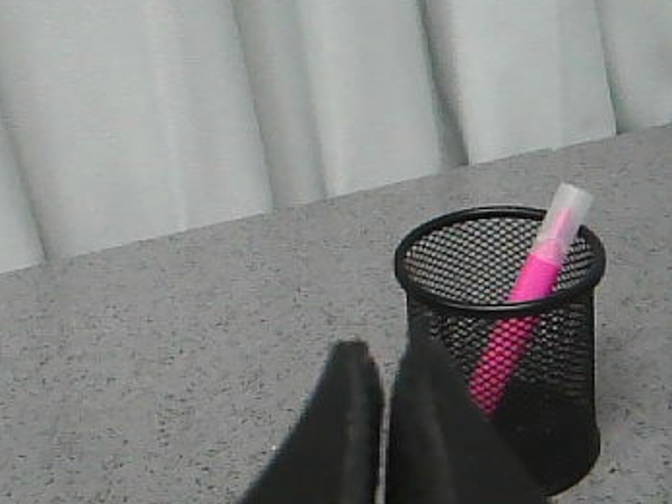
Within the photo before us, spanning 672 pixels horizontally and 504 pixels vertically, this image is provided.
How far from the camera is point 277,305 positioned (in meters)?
0.58

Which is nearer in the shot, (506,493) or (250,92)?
(506,493)

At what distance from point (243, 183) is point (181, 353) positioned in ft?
0.55

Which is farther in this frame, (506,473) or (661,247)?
(661,247)

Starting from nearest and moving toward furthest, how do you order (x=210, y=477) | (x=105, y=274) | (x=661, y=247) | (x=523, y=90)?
(x=210, y=477)
(x=661, y=247)
(x=105, y=274)
(x=523, y=90)

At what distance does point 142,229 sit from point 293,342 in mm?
189

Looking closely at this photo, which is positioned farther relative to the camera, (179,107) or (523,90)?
(523,90)

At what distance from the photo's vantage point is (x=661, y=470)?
0.43 metres

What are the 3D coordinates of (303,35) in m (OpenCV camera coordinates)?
(-0.023, -0.150, 0.653)

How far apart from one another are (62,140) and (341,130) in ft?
0.63

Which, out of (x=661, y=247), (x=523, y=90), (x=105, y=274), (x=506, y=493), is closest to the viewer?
(x=506, y=493)

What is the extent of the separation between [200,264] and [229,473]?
8.16 inches

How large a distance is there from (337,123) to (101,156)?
0.538 feet

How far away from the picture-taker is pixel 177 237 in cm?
67.4

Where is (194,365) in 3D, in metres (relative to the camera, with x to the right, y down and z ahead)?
(-0.076, 0.060, 0.536)

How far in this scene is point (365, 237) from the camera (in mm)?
645

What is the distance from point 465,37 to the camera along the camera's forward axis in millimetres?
685

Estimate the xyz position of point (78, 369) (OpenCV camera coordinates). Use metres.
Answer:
(-0.140, 0.063, 0.544)

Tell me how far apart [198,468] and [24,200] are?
272mm

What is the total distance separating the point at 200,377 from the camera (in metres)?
0.53

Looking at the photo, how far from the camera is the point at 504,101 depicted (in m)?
0.71

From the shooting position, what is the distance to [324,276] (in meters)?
0.60

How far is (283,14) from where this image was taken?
25.69 inches
